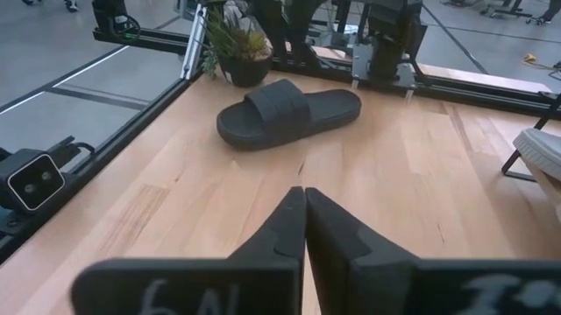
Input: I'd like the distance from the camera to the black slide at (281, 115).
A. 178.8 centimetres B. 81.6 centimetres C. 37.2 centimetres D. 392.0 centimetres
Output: C. 37.2 centimetres
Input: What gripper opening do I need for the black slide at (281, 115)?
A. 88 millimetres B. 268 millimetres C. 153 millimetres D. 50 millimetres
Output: A. 88 millimetres
